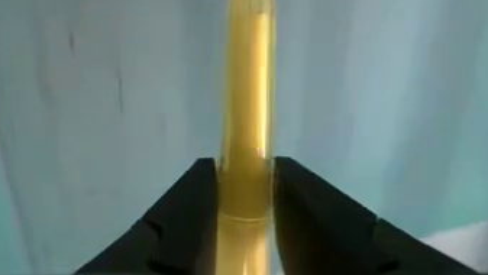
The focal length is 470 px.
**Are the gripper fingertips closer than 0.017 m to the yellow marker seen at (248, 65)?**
nope

